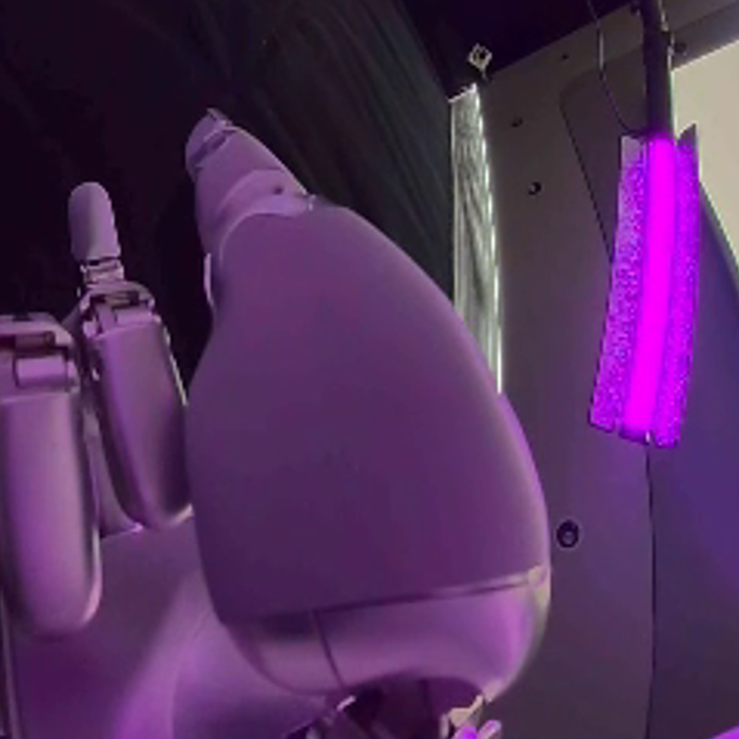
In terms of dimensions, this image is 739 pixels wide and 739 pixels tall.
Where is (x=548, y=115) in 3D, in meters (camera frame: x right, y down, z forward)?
(1.191, -1.155, 2.377)

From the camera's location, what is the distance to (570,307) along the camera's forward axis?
6.117 ft

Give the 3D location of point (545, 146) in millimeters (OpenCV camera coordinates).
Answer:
(1097, -962, 2302)

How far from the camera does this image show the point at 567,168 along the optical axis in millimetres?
2154

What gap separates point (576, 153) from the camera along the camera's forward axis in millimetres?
2150

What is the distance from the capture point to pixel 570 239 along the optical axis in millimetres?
1988

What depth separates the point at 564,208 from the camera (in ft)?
6.81

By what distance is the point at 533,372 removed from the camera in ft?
6.06

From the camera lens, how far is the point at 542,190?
2.20 m

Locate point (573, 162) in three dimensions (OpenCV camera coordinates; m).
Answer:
(1.174, -0.821, 2.139)

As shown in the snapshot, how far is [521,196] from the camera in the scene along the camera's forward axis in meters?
2.28

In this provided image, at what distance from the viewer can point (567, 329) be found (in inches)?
72.21
